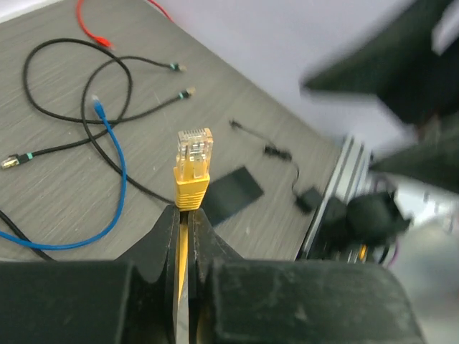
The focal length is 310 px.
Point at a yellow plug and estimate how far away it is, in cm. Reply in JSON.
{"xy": [192, 178], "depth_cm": 12.3}
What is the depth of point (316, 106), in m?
0.774
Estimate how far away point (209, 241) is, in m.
0.094
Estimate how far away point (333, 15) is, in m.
0.627
